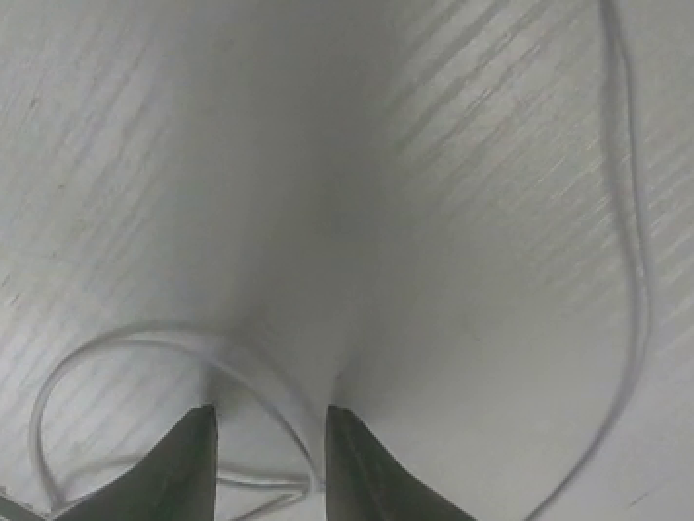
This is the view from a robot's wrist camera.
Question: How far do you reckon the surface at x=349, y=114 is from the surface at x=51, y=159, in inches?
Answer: 1.9 in

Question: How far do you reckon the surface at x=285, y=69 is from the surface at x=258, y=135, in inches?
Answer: 0.4 in

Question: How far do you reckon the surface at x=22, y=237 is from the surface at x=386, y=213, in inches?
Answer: 2.5 in

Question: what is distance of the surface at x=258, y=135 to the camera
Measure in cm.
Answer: 12.3 cm

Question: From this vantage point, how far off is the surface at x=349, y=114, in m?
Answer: 0.123 m

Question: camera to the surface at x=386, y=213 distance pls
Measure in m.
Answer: 0.130 m

